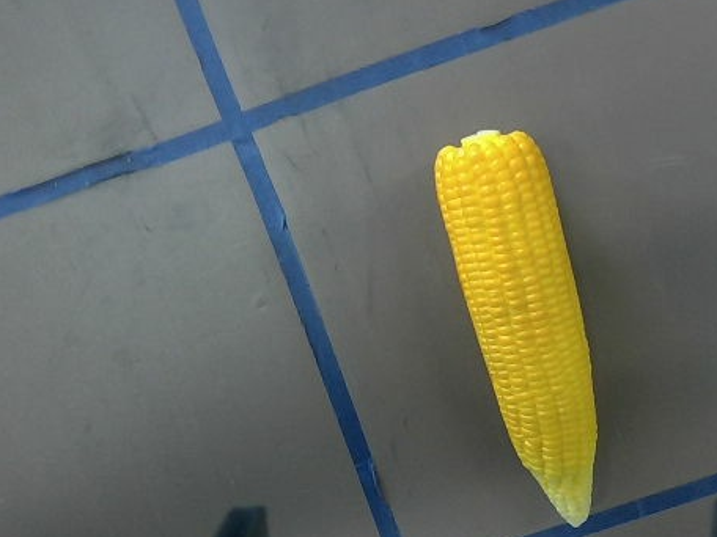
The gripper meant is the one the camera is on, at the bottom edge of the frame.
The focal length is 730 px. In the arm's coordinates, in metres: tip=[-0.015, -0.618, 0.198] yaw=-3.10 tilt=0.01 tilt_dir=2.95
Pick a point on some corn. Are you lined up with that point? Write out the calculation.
Corn: pixel (494, 186)
Spot straight below the gripper: (448, 336)
Error right in the image ≈ 0.017 m
Error up in the image ≈ 0.072 m
Image right, in the arm's axes = (cos(yaw), sin(yaw)) = (cos(-3.10), sin(-3.10)) = (-0.999, -0.042)
Image up, in the arm's axes = (-sin(yaw), cos(yaw)) = (0.042, -0.999)
Move = error right × image right + error up × image up = 0.017 × (-0.999, -0.042) + 0.072 × (0.042, -0.999) = (-0.014, -0.073) m
Goal = tip + move = (-0.015, -0.618) + (-0.014, -0.073) = (-0.029, -0.691) m
Distance to move = √((-0.014)² + (-0.073)²) = 0.074 m
Lined up (within 0.02 m)? 0.074 ≥ 0.02, so no
